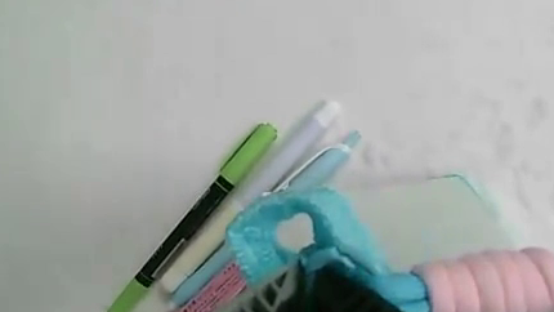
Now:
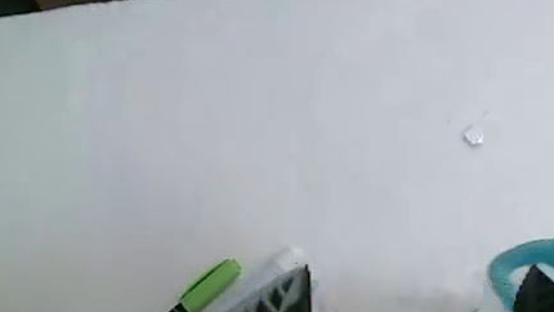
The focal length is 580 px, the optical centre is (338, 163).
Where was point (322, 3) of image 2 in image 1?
out of view
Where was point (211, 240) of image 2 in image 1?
[240, 101]
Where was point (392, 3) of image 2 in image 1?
out of view
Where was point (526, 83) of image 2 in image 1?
out of view
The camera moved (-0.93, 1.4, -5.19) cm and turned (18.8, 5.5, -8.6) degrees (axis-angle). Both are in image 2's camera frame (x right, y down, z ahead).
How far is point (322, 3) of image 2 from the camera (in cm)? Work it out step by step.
Match in image 1: out of view, so can't triangulate
Estimated depth ~ 48.2 cm
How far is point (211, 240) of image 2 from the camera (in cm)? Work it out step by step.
Match in image 1: (240, 101)
Lens distortion: small
With the camera's turn undone = (240, 101) rotated by (-18.8, -5.5, 8.6) degrees = (176, 275)
Parallax in x = 176 - 211 = -35 px
Pixels from centre = 176 - 338 = -162 px
Depth = (focal length * move right - pixels from centre * move ahead) / parallax = (580 * (-0.93) - (-162) * (-5.19)) / (-35) = (-539.4 - 840.78) / (-35) = -1380.18 / (-35) = 39.4 cm
